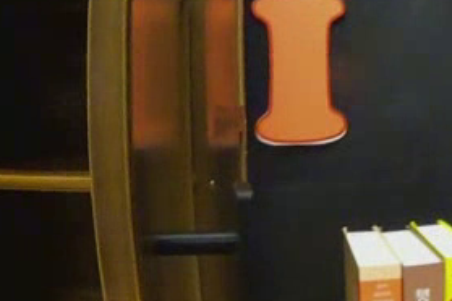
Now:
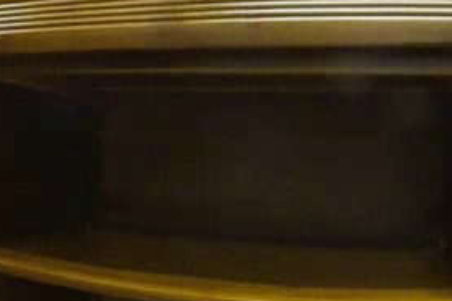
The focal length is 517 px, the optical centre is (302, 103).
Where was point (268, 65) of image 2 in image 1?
out of view
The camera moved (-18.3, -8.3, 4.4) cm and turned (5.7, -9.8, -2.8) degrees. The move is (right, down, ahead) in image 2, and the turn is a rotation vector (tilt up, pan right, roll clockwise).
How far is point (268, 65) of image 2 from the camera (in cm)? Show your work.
Same point in image 1: out of view, so can't triangulate
Depth by eye ≈ 43.2 cm
